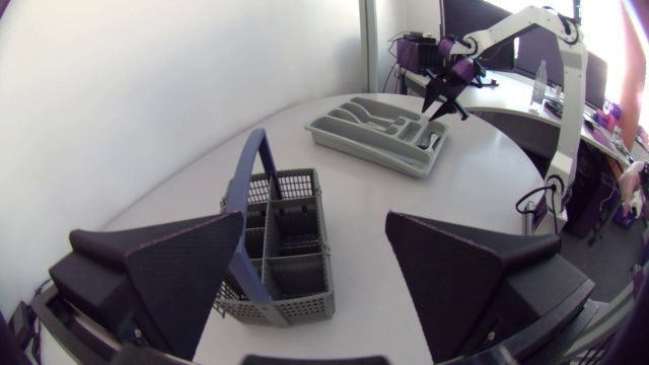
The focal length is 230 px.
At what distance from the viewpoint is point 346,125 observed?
2.132 feet

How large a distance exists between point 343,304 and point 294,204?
6.82 inches

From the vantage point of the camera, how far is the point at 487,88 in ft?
3.377

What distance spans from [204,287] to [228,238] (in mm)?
25

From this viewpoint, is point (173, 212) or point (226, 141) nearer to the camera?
point (173, 212)

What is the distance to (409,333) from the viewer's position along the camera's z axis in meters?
0.243

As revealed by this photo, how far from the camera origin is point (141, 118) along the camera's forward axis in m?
0.497

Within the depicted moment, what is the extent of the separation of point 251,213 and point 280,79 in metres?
0.672

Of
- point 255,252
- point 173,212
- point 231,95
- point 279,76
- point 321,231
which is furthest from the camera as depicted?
point 279,76

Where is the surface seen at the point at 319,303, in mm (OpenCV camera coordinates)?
(6, 158, 229)

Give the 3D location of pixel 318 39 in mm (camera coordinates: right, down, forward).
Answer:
(19, -590, 958)

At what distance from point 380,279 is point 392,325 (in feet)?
0.272

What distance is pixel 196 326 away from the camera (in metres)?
0.057

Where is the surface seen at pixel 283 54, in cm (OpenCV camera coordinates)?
(-12.5, -44.3, 83.4)

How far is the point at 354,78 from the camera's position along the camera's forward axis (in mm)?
1295

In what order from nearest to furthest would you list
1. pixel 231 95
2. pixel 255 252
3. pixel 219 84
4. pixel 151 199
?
pixel 255 252 → pixel 151 199 → pixel 219 84 → pixel 231 95

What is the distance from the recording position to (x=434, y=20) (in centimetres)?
156.7

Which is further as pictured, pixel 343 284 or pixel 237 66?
pixel 237 66

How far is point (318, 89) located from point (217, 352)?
1.074 metres

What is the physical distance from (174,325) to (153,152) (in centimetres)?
67.6

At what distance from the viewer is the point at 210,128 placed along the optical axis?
696mm

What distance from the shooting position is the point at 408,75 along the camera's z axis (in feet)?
4.050

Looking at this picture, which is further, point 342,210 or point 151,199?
point 151,199
